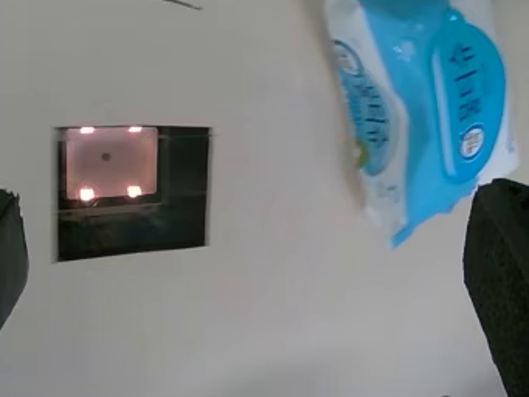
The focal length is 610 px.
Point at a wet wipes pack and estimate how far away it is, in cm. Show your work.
Pixel: (421, 72)
Edges: (346, 108), (505, 74)
Apparent size = √((505 - 346)² + (108 - 74)²) = 163 px
Real size ≈ 7.9 cm
Depth = focal length · real size / apparent size = 610 · 7.9 / 163 = 29.6 cm
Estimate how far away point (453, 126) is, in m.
0.28
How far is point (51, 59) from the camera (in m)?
0.25
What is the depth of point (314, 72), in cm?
31.1
